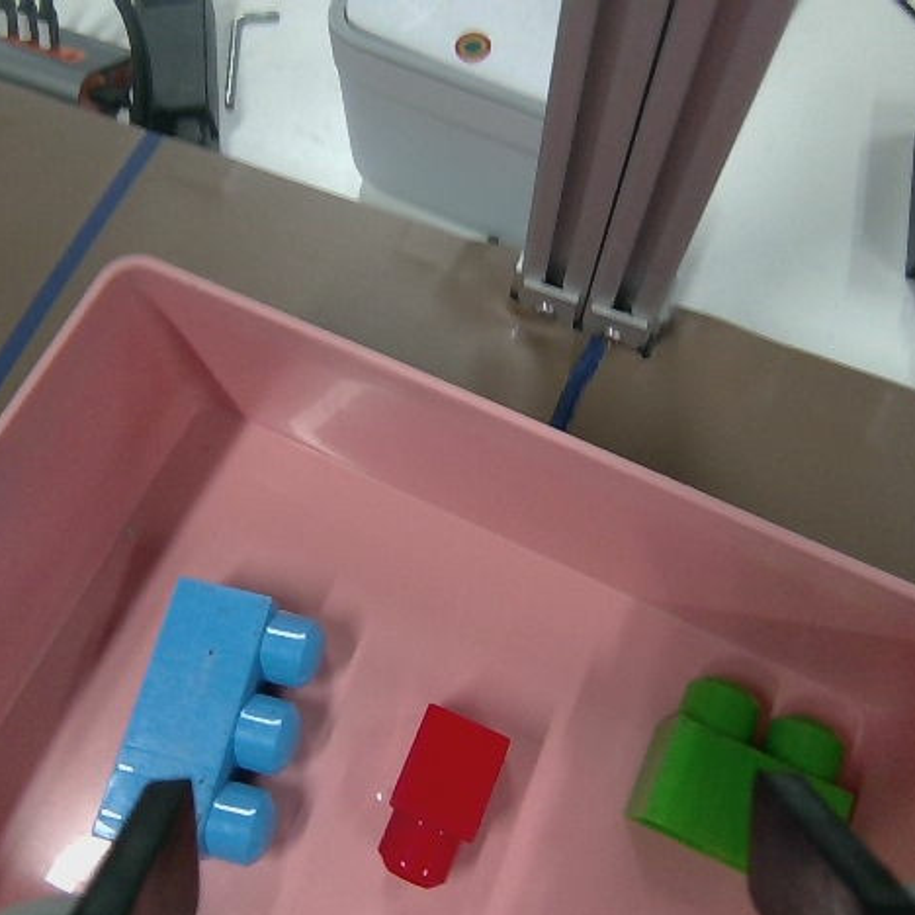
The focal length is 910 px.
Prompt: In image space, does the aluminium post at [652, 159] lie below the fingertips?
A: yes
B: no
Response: B: no

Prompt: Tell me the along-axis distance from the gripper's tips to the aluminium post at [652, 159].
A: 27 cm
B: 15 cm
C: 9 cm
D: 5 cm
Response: B: 15 cm

